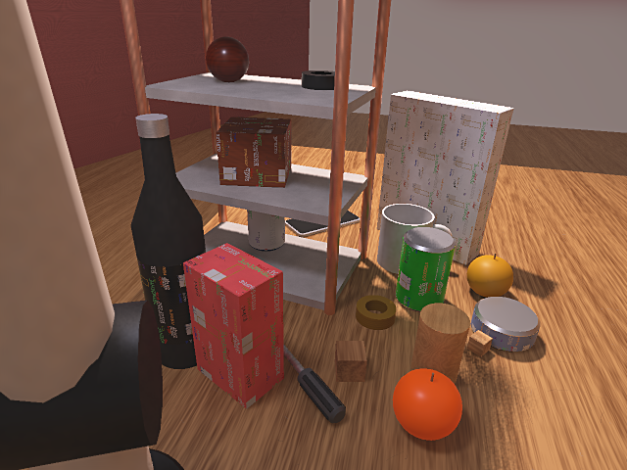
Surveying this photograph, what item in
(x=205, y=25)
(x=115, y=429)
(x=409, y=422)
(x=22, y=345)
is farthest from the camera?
(x=205, y=25)

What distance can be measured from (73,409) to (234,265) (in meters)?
0.235

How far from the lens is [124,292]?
5.966 ft

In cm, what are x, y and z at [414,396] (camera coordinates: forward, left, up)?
(43.4, -10.2, -16.2)

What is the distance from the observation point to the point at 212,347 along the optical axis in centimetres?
48.8

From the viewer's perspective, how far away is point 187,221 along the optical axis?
1.515 feet

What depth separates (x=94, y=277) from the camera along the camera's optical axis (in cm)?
23.4

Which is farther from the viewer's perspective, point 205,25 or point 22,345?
point 205,25

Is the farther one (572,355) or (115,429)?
(572,355)

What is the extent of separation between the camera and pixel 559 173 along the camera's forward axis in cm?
121.8

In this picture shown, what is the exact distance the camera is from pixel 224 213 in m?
0.859

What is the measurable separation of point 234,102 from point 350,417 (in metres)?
0.405

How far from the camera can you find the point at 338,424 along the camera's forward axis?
1.546ft

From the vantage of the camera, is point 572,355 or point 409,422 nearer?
point 409,422

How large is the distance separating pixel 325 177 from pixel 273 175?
0.312ft

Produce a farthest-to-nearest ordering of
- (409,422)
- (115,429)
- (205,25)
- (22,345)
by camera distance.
(205,25)
(409,422)
(115,429)
(22,345)

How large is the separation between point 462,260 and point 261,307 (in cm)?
45.8

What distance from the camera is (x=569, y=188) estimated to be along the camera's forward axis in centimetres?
111.9

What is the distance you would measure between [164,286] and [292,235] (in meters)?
0.373

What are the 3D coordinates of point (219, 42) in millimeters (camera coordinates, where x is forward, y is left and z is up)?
(605, 131, 270)

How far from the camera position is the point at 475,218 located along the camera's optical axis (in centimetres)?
72.8

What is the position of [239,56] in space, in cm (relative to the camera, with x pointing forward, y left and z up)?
(61.1, 10.4, 25.3)

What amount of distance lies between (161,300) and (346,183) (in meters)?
0.334
